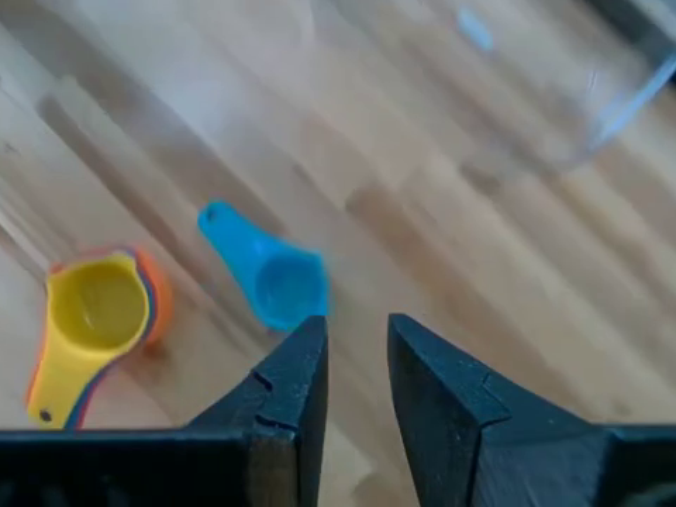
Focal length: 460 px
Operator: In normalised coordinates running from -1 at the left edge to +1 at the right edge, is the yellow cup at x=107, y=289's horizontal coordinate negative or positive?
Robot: negative
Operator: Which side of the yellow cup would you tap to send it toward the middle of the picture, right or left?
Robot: left
